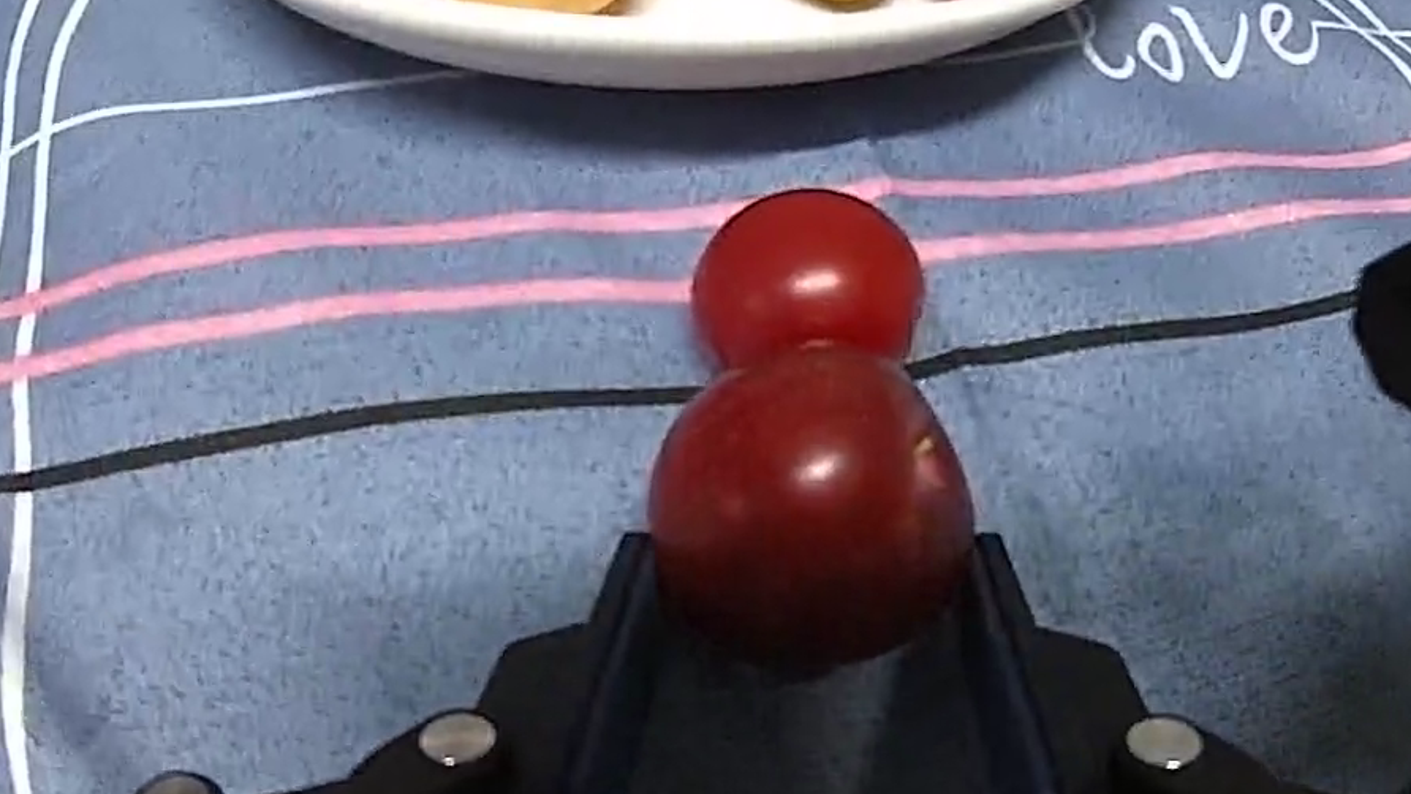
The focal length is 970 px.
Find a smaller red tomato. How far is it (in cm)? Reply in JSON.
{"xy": [807, 276], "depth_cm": 12.8}
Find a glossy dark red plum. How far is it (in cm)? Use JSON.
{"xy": [807, 524], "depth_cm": 9.9}
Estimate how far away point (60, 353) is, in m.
0.127
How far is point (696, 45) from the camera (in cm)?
13.6
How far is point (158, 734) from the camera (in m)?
0.102
